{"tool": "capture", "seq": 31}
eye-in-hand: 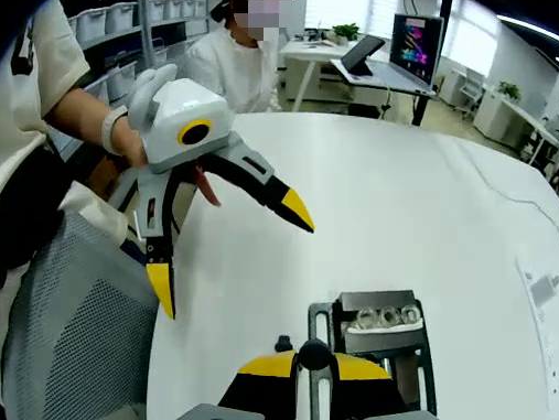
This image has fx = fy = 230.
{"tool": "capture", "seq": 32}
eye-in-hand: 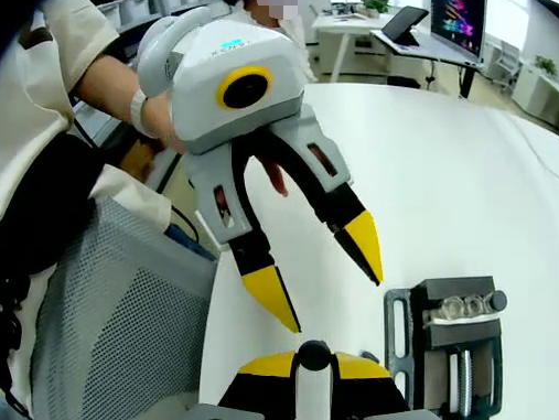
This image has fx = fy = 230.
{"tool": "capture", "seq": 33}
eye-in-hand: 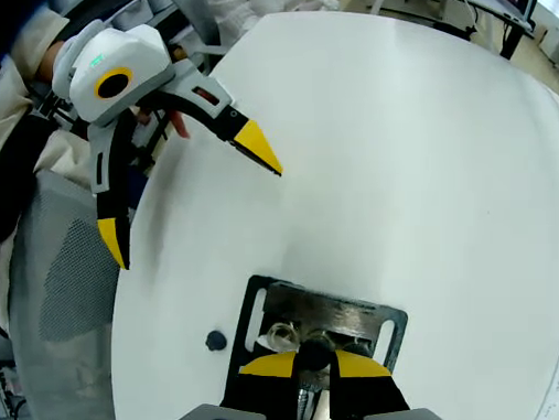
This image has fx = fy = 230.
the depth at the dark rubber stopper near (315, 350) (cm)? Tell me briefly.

About 10.7 cm.

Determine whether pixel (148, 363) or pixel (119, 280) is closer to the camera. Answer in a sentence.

Pixel (148, 363) sits closer.

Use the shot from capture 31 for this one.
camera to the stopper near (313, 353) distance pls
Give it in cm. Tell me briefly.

Estimated at 10.7 cm.

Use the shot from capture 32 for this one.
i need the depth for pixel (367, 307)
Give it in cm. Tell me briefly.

19.9 cm.

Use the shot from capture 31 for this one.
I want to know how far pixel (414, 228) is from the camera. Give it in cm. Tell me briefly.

Maybe 31.0 cm.

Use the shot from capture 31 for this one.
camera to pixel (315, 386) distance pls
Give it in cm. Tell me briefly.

Looks like 17.6 cm.

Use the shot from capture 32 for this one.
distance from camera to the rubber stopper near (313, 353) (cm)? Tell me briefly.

Close to 10.7 cm.

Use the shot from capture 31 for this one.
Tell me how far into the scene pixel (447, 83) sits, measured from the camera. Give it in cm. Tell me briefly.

Depth: 299.6 cm.

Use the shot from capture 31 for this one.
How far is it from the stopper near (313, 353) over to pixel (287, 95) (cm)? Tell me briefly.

Just about 315.3 cm.

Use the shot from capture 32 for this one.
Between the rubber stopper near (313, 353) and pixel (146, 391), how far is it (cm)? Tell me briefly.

Just about 20.8 cm.

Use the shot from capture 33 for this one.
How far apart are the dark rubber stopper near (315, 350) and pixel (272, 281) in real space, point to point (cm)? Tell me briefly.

Roughly 8.5 cm in a straight line.

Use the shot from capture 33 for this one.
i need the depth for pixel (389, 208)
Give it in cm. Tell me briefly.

Looks like 18.9 cm.

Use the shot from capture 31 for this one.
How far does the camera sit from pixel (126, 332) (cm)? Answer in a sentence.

I'd estimate 21.1 cm.

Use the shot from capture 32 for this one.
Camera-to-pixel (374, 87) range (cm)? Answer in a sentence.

It's roughly 48.4 cm from the lens.

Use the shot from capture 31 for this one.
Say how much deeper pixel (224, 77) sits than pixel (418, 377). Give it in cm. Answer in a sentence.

I'd say 51.5 cm.

